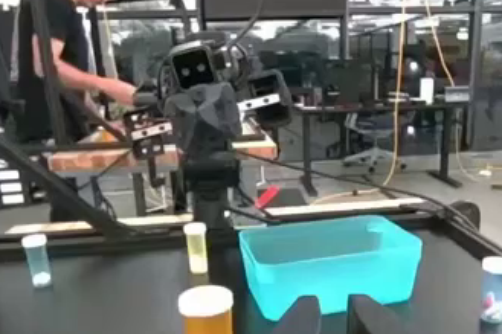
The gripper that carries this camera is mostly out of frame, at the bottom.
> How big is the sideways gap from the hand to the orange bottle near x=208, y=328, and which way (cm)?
Left 8.2 cm
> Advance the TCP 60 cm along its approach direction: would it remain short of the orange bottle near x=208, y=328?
No
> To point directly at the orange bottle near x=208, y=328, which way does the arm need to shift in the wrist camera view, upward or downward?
Down
